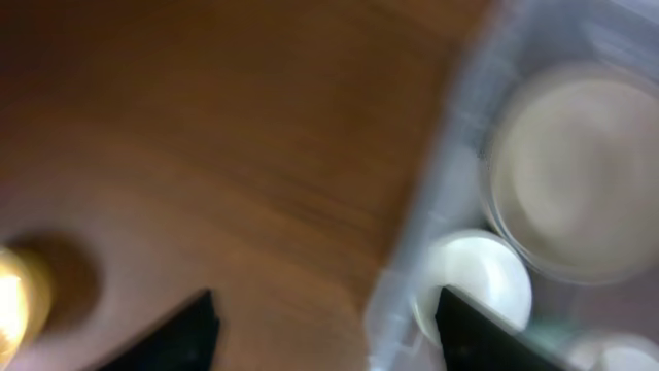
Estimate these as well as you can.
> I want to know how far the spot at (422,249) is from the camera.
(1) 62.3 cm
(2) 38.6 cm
2
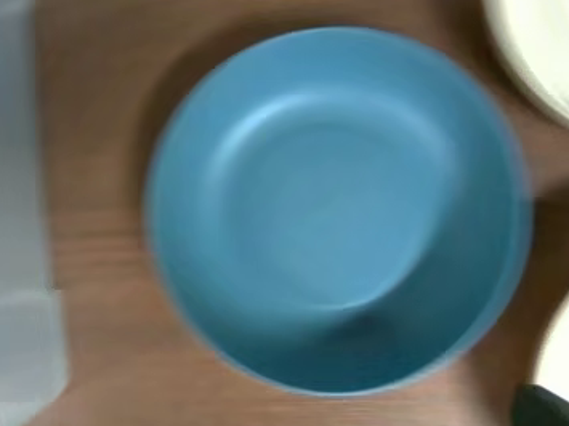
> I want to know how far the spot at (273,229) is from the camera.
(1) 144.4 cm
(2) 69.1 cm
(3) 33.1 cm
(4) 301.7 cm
3
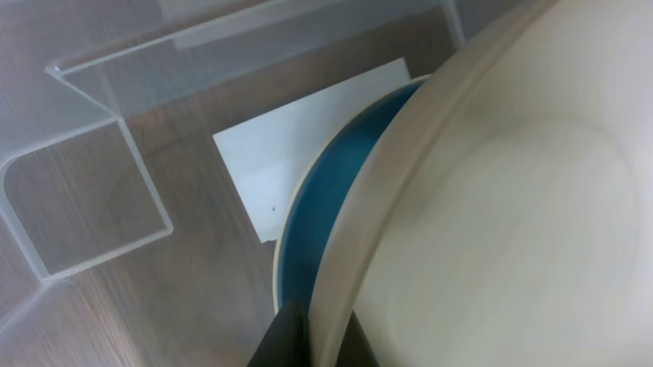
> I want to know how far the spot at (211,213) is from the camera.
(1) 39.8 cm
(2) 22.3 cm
2
